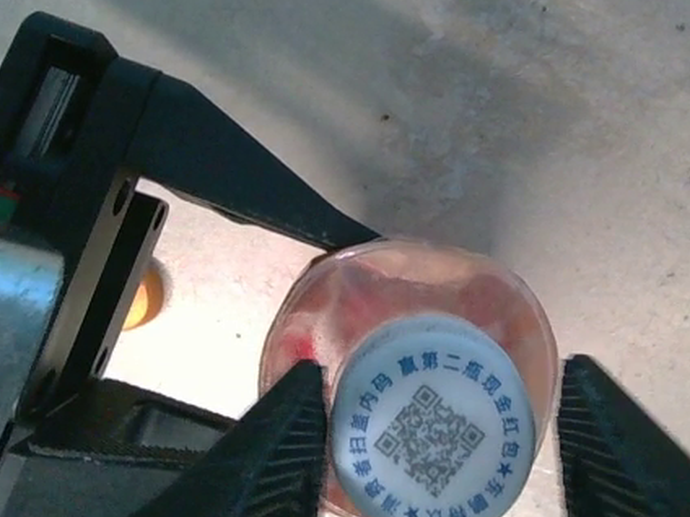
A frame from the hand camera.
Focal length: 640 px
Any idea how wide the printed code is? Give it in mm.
12 mm
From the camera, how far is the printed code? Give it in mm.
89 mm
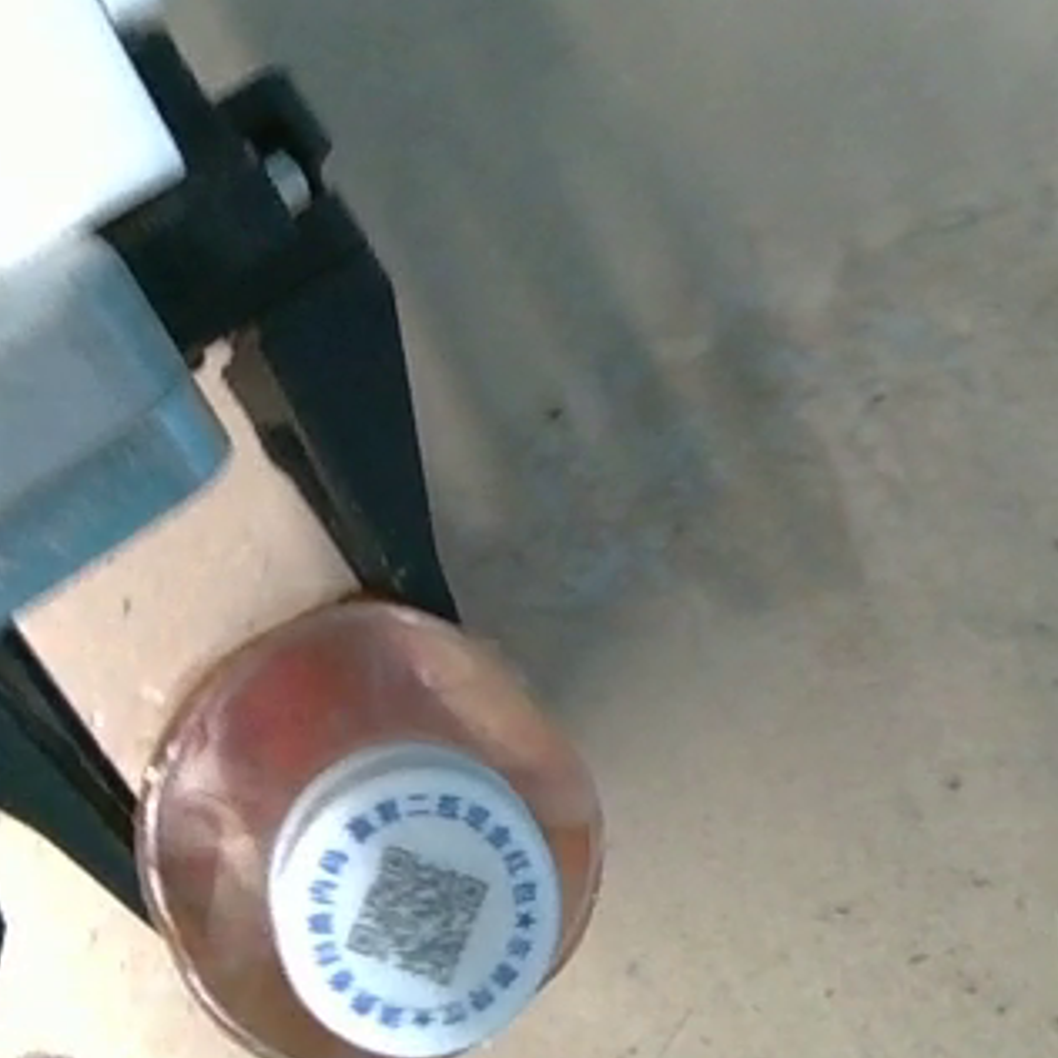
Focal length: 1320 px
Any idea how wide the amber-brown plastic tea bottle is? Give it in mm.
59 mm
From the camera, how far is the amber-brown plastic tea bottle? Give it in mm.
135 mm
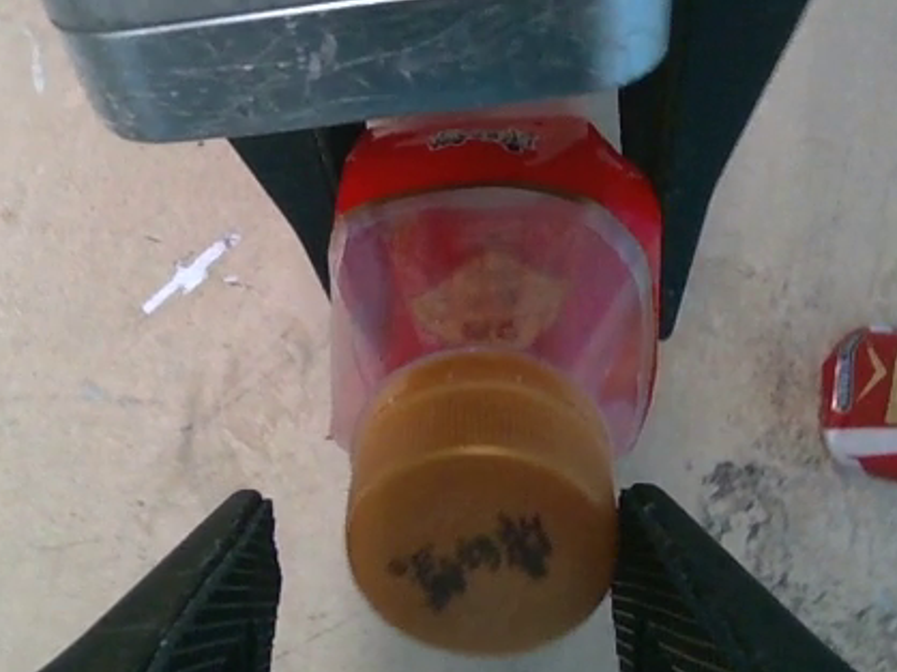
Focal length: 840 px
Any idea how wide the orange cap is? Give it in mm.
27 mm
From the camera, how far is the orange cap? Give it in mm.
83 mm
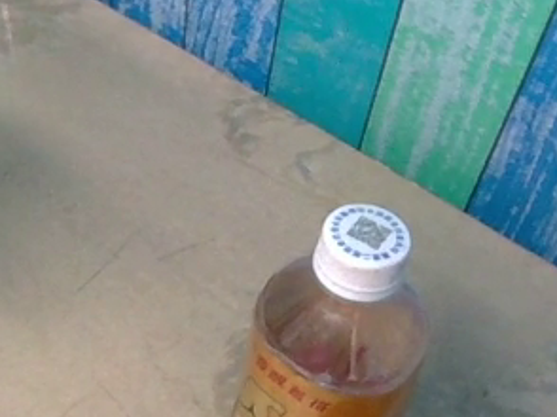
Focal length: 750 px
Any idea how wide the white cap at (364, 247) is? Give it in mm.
29 mm
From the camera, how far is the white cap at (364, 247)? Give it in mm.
238 mm
